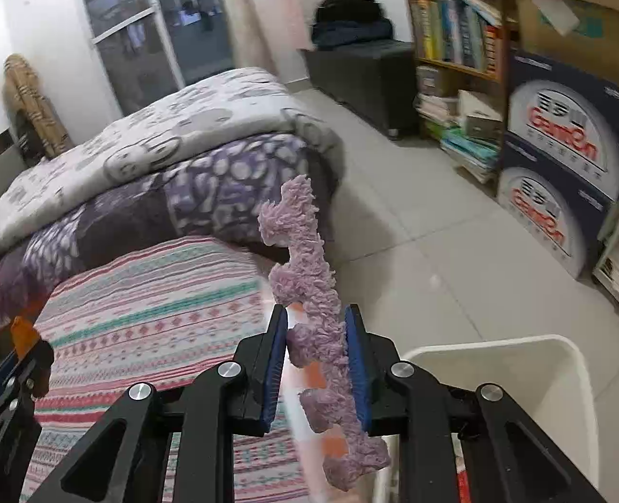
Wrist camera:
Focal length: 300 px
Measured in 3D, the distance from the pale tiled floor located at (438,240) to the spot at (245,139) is 0.539 m.
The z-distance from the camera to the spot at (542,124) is 0.482 m.
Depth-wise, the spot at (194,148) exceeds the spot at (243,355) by 0.453 m.
